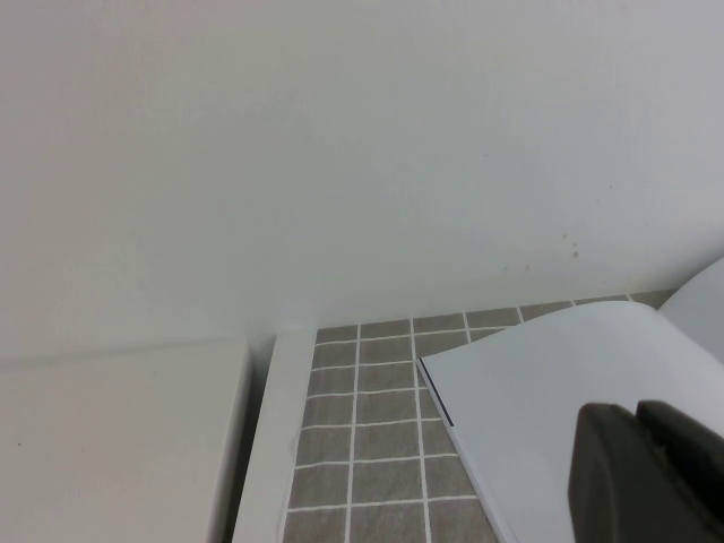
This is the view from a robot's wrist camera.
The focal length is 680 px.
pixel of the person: Can't see any person
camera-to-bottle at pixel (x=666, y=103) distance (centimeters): Not in this picture
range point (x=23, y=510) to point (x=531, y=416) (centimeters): 36
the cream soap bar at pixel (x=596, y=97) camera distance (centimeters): Can't see any cream soap bar
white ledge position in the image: (x=273, y=442)
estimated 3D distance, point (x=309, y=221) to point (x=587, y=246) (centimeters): 24
